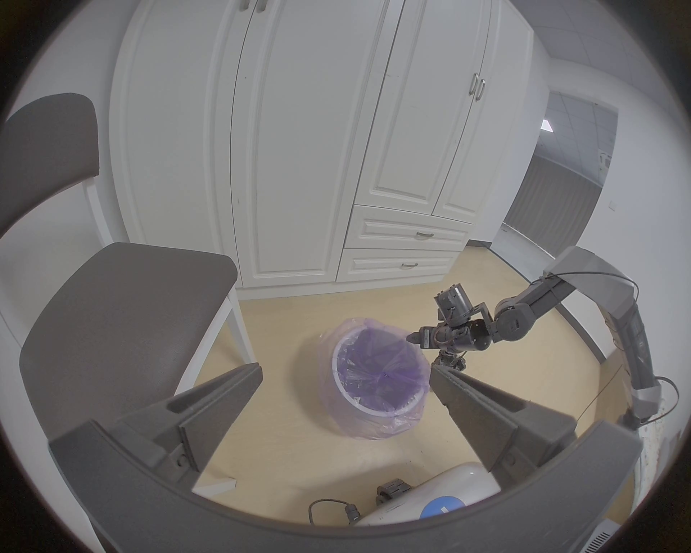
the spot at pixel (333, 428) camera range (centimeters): 45.3
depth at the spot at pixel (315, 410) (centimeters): 48.4
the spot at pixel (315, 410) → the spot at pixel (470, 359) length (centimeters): 72.4
